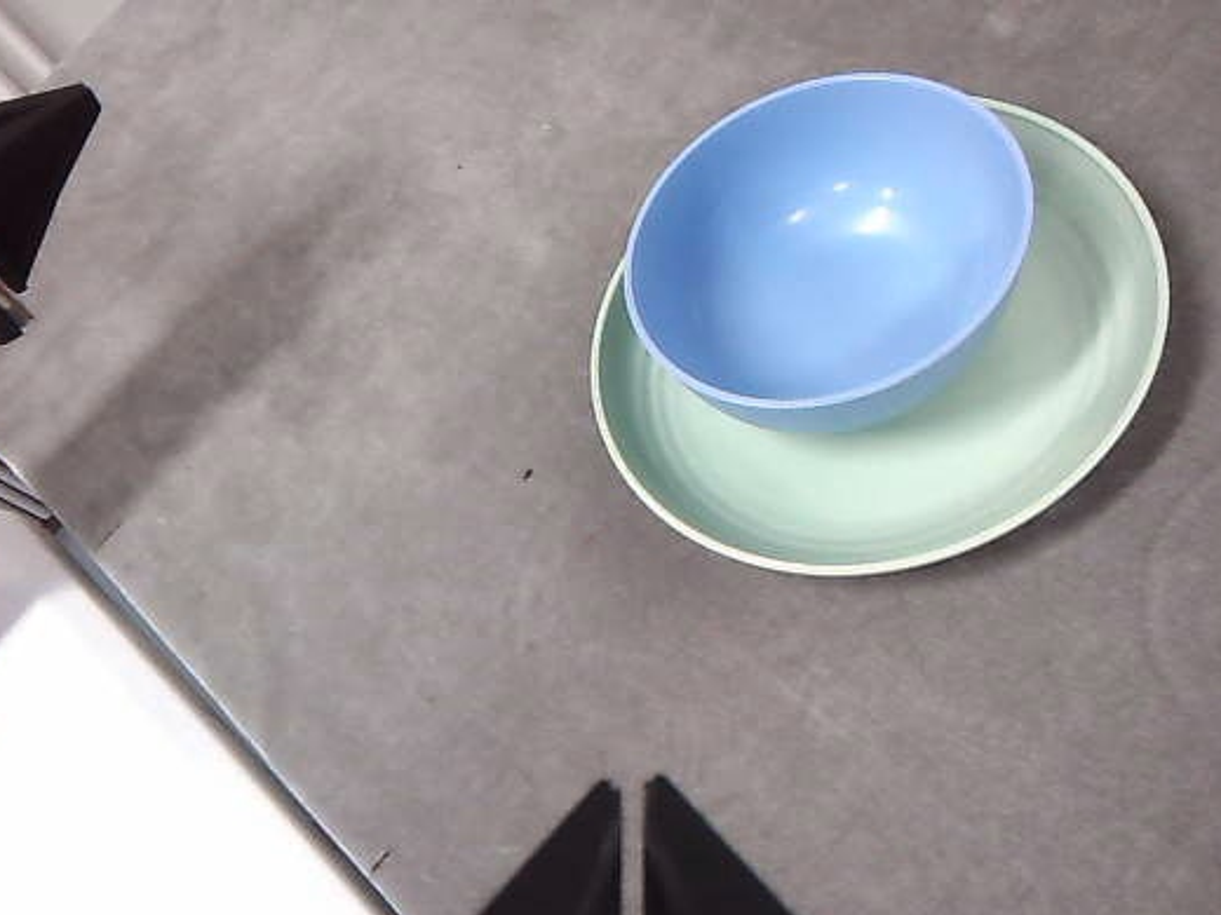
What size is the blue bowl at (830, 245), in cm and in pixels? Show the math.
Real size ≈ 13.4 cm
Opposite edges: (728, 410), (926, 80)
Size in pixels = √((926 - 728)² + (410 - 80)²) = 385 px
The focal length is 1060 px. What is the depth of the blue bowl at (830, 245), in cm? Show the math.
Distance = focal length × real size / size in pixels = 1060 × 13.4 / 385 = 36.9 cm
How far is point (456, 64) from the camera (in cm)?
54.2
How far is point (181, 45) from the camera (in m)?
0.632
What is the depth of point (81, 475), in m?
0.514
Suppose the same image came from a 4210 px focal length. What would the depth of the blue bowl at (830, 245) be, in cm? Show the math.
Distance = focal length × real size / size in pixels = 4210 × 13.4 / 385 = 146.5 cm
